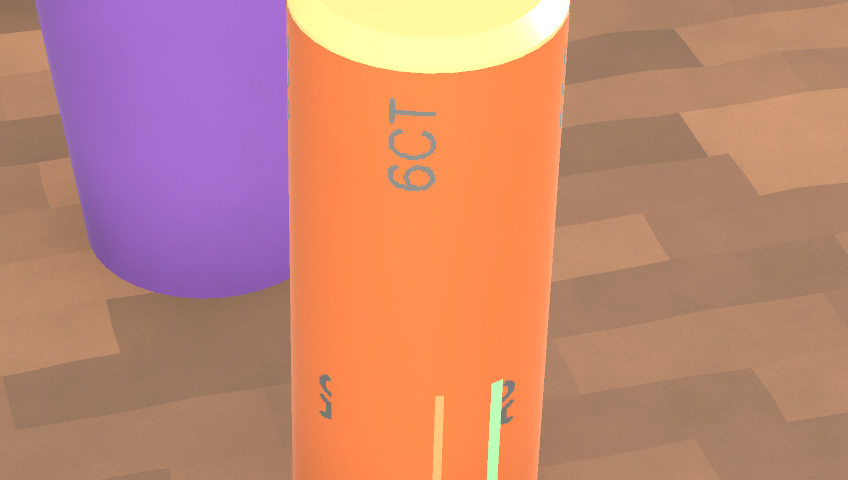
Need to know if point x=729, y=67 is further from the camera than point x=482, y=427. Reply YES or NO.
YES.
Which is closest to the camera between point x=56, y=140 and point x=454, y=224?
Point x=454, y=224.
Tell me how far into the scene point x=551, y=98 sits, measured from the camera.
44.4 centimeters.
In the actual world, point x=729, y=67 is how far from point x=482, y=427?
22.0 centimeters.
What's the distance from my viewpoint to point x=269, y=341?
56.7 centimeters.
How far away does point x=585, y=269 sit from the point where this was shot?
59.2 centimeters.
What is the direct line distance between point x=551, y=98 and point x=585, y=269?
15.2 centimeters.
